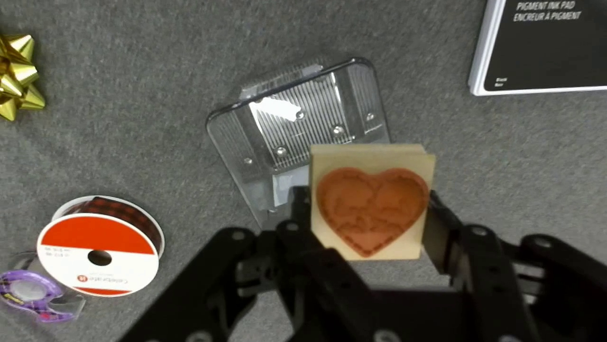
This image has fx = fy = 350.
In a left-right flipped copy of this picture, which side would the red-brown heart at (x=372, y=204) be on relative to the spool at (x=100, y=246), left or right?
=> left
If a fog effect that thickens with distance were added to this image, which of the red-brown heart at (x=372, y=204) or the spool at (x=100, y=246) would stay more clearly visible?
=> the red-brown heart
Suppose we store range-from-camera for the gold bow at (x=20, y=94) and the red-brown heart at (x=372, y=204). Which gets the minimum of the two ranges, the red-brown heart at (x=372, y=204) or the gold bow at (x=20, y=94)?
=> the red-brown heart
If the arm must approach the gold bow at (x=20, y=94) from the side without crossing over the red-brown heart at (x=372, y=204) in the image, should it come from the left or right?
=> left
